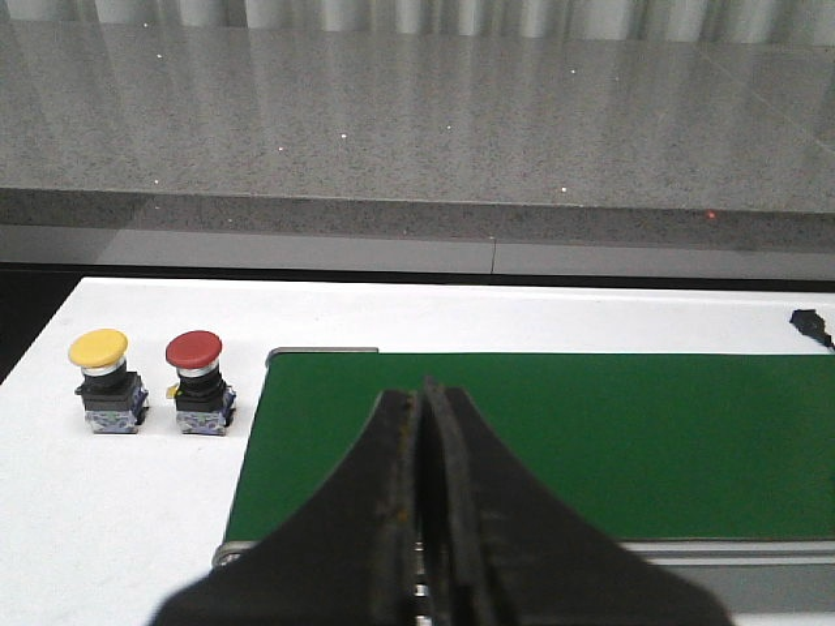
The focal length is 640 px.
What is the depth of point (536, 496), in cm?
7.9
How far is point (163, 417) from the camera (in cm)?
49.9
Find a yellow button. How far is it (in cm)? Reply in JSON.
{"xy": [97, 348], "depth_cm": 45.0}
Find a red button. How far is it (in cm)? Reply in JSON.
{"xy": [196, 348], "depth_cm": 45.3}
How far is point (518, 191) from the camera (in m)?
0.61
